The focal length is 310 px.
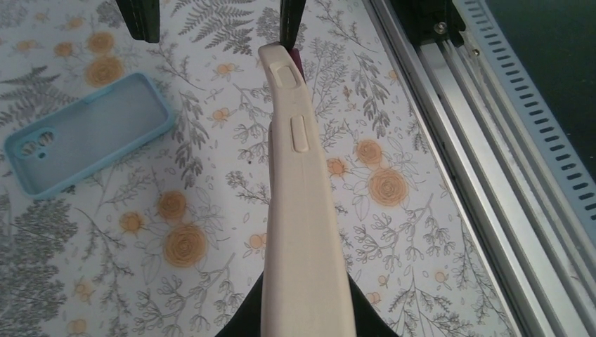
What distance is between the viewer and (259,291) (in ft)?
0.23

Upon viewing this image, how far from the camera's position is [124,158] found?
0.30 metres

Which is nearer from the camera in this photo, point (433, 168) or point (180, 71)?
point (433, 168)

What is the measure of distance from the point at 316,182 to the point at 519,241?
317 millimetres

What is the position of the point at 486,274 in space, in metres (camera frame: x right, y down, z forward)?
(0.177, 0.101, 0.285)

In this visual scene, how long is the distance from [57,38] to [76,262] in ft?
0.84

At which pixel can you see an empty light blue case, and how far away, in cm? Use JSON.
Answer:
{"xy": [84, 133], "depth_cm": 30.7}

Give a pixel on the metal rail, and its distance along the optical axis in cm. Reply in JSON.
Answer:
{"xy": [485, 140], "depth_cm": 32.7}

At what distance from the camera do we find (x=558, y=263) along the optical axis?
29.0 centimetres

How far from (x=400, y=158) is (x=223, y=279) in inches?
8.28

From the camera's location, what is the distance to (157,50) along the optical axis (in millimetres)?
345

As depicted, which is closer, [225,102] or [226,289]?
[226,289]

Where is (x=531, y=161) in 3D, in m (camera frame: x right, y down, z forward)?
(0.248, -0.007, 0.321)

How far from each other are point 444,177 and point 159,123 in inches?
11.87

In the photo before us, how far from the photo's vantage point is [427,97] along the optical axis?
1.121 feet

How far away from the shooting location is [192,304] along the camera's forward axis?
0.26m

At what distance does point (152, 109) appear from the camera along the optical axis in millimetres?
320

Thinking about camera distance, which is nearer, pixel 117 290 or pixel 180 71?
pixel 117 290

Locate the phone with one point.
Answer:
(299, 62)

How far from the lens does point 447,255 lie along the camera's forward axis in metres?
0.29
